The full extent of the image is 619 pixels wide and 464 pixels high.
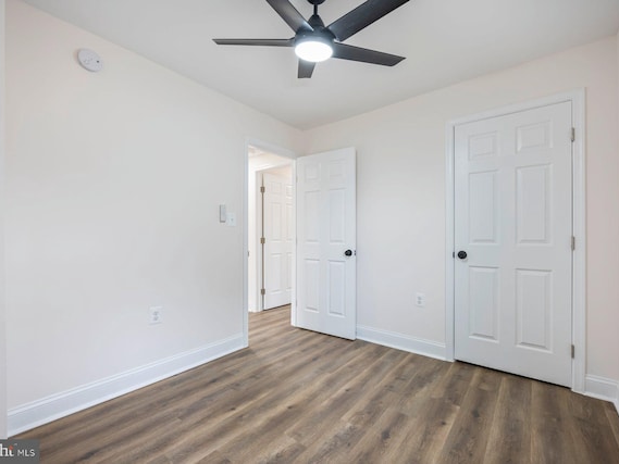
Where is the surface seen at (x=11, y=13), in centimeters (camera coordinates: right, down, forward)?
(-169, -124, 164)

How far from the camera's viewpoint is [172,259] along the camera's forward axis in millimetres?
2387

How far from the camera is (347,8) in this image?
5.52 ft

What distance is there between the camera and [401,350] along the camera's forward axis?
111 inches

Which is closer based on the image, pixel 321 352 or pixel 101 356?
pixel 101 356

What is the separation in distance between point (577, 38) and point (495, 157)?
87 centimetres

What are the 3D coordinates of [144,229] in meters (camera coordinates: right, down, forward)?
(-1.27, -0.02, 2.22)

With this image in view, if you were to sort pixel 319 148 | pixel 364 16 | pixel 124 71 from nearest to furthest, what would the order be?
1. pixel 364 16
2. pixel 124 71
3. pixel 319 148

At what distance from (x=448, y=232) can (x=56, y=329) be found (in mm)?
3008

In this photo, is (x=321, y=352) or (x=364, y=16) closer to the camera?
(x=364, y=16)

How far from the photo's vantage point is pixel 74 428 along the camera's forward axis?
1.69 meters

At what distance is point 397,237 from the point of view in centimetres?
292

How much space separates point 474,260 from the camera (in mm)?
2456

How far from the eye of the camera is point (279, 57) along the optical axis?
2156 millimetres

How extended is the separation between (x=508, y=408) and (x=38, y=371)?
294 centimetres

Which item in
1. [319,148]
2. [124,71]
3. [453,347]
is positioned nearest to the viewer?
[124,71]

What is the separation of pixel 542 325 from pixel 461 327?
57 cm

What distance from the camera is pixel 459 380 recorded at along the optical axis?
2.22 m

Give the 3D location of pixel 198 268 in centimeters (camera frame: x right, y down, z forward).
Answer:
(-99, 33, 257)

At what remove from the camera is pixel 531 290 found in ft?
7.22

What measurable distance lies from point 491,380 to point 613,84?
89.9 inches

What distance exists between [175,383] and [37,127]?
1966 mm
